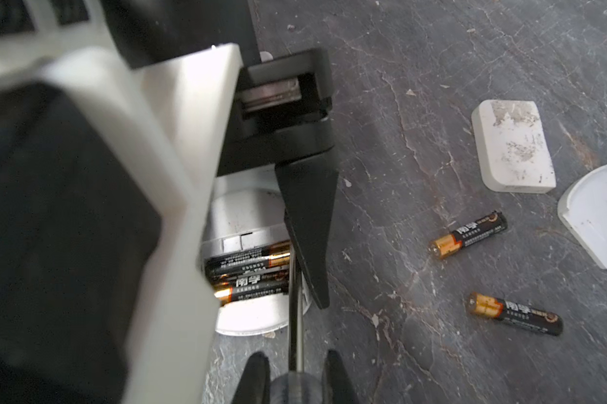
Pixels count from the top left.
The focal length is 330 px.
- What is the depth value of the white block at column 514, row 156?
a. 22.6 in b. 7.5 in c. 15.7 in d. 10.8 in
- b
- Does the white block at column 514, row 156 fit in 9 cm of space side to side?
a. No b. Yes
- b
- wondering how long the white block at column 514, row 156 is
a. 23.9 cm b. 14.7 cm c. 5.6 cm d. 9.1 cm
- c
